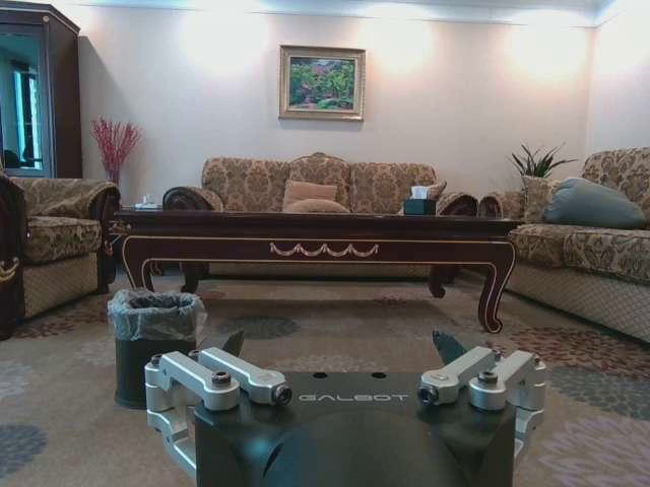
**Question:** Now determine: the point at (392, 363) or the point at (224, 201), which is farther from the camera?
**Answer:** It would be the point at (224, 201).

**Question:** Now determine: the point at (523, 338) or the point at (583, 143), which is farther from the camera?
**Answer:** It would be the point at (583, 143).

**Question:** Now determine: the point at (490, 81) or the point at (534, 466), which is farther from the camera?
**Answer:** It would be the point at (490, 81).

**Question:** Along the viewing direction, how far away is the point at (160, 45) (m)?
**Answer:** Depth: 3.58 meters.

**Question:** Please estimate how far the point at (583, 143) lies from the point at (490, 81). Measure in m.
**Answer:** About 1.13 meters apart.

**Question:** What distance separates the point at (523, 338) from the point at (534, 466) (m)?
**Answer:** About 0.94 meters, straight-line.

